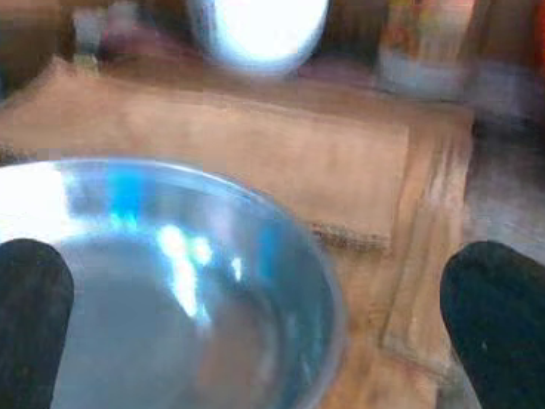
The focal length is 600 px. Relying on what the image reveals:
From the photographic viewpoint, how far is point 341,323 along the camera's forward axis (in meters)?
0.18

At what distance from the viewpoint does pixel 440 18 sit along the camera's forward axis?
0.43 meters

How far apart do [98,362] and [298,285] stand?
0.07m

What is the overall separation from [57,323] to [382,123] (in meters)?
0.34

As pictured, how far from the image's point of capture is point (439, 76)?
1.475 ft

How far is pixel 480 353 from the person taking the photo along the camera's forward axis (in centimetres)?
9.3

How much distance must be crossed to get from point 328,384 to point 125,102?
0.869 feet

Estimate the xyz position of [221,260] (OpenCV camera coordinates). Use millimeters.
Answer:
(-20, 22, 233)

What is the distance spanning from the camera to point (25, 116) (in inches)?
13.52

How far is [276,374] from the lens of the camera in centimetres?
19.2

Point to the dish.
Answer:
[76, 332]

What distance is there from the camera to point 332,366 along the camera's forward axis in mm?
169

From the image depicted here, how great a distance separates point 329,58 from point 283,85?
73mm

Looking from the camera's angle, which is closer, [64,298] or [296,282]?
[64,298]

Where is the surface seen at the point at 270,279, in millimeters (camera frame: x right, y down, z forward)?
(-1, 27, 222)

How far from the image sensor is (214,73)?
0.47 metres

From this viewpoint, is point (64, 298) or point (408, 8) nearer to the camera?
point (64, 298)
